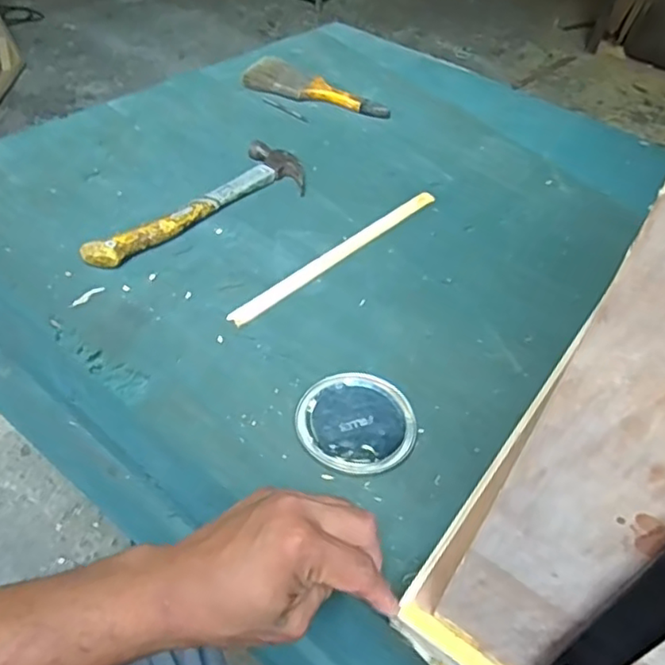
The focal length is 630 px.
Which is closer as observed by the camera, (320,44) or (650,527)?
(650,527)

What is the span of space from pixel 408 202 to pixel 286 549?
49.1 centimetres

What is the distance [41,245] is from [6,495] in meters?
0.80

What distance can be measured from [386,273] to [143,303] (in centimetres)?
24.5

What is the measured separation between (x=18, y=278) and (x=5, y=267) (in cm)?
2.2

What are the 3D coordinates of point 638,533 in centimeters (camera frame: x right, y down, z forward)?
(12.0, 7.9, 24.4)

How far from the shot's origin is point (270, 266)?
2.084ft

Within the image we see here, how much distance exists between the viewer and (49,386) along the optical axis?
0.65 metres

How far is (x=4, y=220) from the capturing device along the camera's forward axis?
2.094 feet

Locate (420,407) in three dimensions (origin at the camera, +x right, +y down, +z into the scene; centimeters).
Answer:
(7.4, 6.4, 53.1)

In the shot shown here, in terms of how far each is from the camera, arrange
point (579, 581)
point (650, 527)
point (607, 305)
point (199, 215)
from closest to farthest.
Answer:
point (607, 305), point (650, 527), point (579, 581), point (199, 215)

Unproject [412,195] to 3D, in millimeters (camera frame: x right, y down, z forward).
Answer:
(95, -164, 748)

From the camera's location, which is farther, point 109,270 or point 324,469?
point 109,270

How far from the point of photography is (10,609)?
32.4cm

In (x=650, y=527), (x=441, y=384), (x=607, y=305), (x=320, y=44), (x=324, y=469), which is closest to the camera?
(x=607, y=305)

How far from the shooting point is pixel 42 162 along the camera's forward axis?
0.73 metres

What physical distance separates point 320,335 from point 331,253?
0.11 meters

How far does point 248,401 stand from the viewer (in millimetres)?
518

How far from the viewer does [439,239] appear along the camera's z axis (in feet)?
2.29

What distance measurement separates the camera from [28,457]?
129.2 centimetres

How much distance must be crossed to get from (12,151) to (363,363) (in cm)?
50.0

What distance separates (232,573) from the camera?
1.117ft

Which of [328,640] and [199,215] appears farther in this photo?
[199,215]
